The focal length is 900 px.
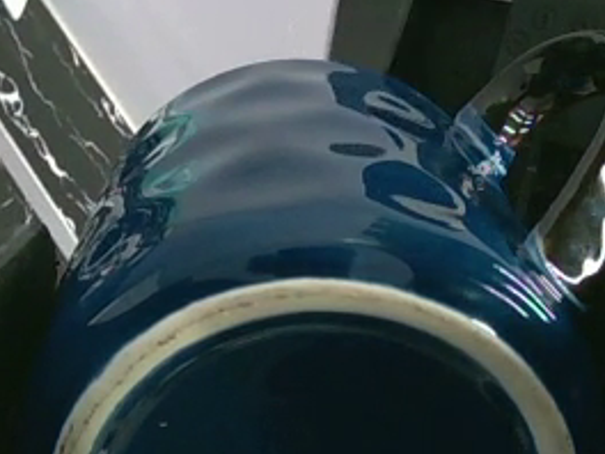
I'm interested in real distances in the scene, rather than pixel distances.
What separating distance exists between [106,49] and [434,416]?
0.746 meters

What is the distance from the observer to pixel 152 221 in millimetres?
121

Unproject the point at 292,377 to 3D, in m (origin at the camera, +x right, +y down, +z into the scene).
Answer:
(-0.001, 0.018, 0.111)

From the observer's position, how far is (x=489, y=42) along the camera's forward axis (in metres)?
0.243

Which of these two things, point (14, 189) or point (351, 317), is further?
point (14, 189)

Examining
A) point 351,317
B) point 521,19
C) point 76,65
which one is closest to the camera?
point 351,317

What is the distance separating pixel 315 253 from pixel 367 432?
0.025m

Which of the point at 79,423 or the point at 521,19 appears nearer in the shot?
the point at 79,423

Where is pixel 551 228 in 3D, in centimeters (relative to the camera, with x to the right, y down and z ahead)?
(3.7, 0.0, 13.2)

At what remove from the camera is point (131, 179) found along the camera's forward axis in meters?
0.141

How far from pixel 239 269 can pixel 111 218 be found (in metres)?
0.033

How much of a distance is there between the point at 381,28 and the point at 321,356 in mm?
132

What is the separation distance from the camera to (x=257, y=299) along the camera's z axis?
0.345 feet

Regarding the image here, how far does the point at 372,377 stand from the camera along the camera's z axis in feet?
0.365

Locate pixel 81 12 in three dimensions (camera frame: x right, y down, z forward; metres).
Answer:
(-0.199, -0.193, 0.794)

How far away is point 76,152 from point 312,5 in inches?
9.65

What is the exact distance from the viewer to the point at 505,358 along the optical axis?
0.357 feet

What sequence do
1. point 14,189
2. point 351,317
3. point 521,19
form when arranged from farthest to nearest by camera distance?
1. point 14,189
2. point 521,19
3. point 351,317

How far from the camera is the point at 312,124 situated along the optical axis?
0.454ft

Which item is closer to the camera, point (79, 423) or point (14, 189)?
point (79, 423)

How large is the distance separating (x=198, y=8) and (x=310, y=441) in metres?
0.707

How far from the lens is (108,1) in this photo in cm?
78.6

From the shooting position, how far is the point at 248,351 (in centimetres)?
10.9
